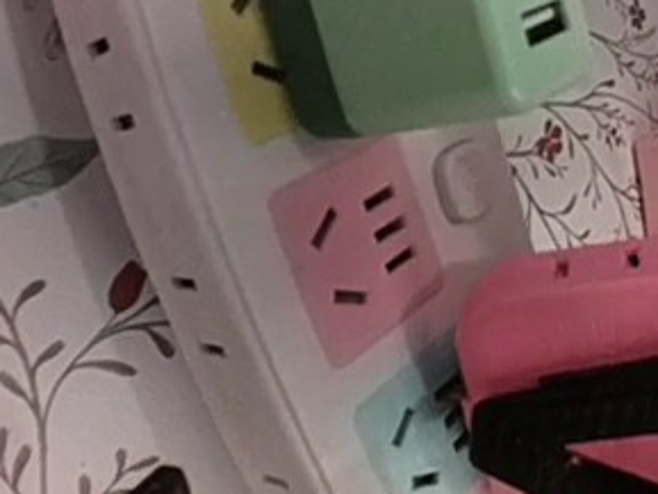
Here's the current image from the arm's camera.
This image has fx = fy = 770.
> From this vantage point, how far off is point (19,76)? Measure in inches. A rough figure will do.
6 inches
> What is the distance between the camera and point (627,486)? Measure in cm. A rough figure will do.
13 centimetres
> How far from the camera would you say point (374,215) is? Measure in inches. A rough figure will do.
6 inches
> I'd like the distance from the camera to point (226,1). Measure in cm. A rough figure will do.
12 centimetres
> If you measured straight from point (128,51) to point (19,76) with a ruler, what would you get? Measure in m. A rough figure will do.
0.04 metres
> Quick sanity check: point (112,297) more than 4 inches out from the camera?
yep
